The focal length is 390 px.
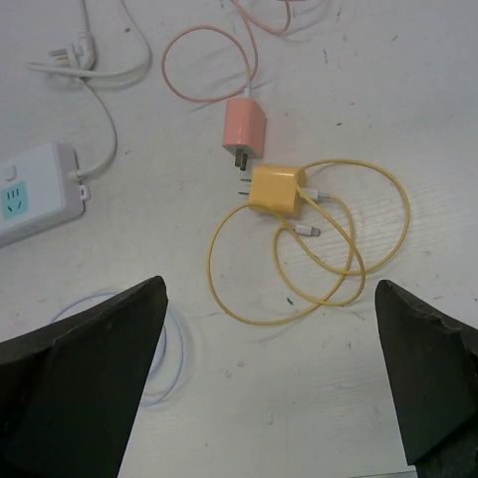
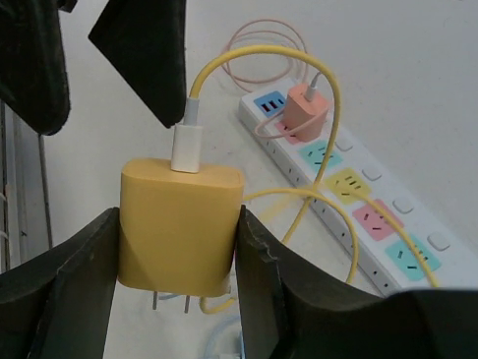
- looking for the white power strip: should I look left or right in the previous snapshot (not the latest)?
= left
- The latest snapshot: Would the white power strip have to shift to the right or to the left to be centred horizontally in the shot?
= left
